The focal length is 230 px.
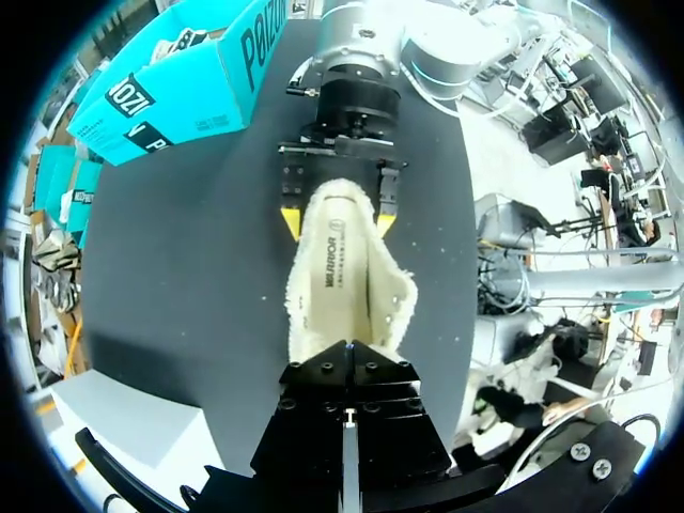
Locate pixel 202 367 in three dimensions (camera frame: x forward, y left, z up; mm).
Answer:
(217, 182, -131)

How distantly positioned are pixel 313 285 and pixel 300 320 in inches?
3.19

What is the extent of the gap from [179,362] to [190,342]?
0.131 feet

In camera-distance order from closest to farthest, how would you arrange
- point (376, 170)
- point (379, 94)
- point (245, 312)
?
point (379, 94) < point (245, 312) < point (376, 170)

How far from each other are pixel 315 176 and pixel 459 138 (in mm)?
264

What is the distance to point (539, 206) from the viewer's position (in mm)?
1346

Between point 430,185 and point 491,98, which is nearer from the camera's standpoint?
point 430,185

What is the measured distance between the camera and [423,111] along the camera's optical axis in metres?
0.306

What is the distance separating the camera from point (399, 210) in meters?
0.278

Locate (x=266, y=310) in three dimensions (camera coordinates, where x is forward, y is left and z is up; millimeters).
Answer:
(240, 92, -54)

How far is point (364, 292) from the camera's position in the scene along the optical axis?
241 millimetres

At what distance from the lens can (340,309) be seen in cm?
24.0

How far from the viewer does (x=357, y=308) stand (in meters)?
0.239

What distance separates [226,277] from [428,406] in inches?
12.87

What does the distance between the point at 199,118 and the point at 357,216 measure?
0.242m

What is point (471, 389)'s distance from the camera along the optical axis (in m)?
1.086

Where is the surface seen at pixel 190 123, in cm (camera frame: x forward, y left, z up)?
(19.8, 20.5, 18.1)

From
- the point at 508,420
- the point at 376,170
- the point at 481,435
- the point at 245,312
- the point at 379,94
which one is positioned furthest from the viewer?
the point at 481,435

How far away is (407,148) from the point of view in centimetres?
29.0

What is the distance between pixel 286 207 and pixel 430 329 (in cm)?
23.0

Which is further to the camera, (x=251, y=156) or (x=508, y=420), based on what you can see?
(x=508, y=420)

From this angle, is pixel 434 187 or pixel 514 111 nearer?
pixel 434 187

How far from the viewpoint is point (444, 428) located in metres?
0.274
